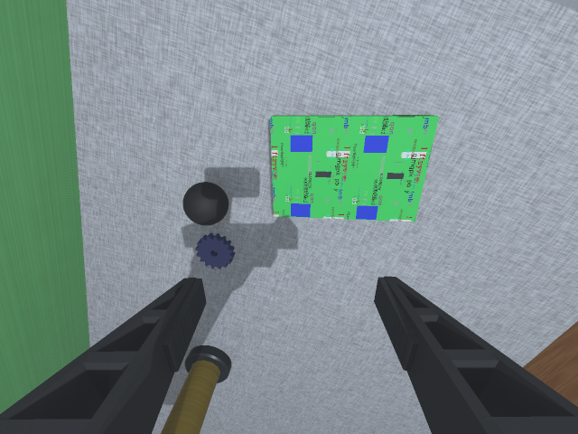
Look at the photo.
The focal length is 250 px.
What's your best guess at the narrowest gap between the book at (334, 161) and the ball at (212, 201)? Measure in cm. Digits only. 5.9
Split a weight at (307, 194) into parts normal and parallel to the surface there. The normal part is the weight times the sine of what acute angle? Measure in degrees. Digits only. 90
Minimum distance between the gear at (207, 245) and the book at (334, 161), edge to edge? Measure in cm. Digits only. 9.0
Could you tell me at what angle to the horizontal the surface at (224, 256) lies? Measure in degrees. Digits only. 1
